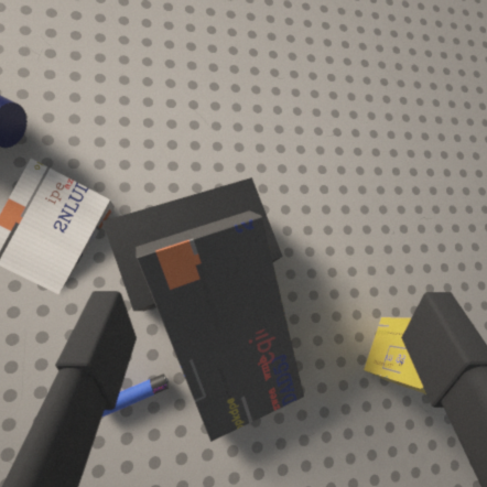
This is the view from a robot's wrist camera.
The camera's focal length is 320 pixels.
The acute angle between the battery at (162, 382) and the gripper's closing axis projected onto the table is 22 deg.
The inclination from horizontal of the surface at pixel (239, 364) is 27 deg.
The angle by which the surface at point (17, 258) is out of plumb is 79 deg.
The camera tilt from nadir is 15 deg.
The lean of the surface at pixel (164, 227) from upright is 90 deg.
